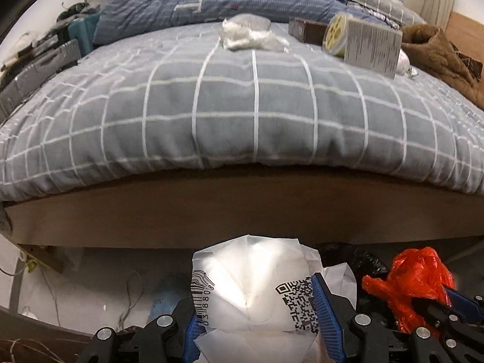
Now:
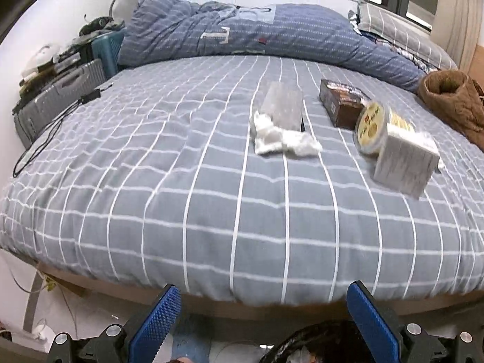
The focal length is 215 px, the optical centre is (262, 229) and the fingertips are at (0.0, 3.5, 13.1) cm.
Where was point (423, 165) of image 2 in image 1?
[389, 43]
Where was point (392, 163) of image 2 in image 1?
[358, 45]
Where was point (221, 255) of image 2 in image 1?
[183, 101]
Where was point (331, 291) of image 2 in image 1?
[315, 133]
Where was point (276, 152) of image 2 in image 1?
[245, 48]
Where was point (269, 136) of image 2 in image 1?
[237, 34]
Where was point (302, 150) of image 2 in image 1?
[269, 41]
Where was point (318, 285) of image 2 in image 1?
[298, 121]
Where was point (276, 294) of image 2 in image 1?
[247, 134]
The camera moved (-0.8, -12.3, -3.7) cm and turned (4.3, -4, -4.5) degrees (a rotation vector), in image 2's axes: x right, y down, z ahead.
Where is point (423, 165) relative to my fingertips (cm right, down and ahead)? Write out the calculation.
Match in image 1: (389, 43)
Lens distortion: too large to triangulate
Estimated depth ≈ 18.8 cm
Right of the camera ≈ 18.6 cm
Down from the camera ≈ -7.4 cm
Offset = (right, down, depth) − fingertips = (18.6, -7.4, 18.8) − (0.0, 3.5, 13.1) = (18.6, -10.9, 5.7) cm
Between the fingers? no
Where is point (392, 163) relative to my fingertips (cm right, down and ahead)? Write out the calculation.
Match in image 1: (358, 45)
Lens distortion: too large to triangulate
Estimated depth ≈ 21.1 cm
Right of the camera ≈ 15.3 cm
Down from the camera ≈ -7.8 cm
Offset = (right, down, depth) − fingertips = (15.3, -7.8, 21.1) − (0.0, 3.5, 13.1) = (15.3, -11.3, 8.0) cm
Between the fingers? no
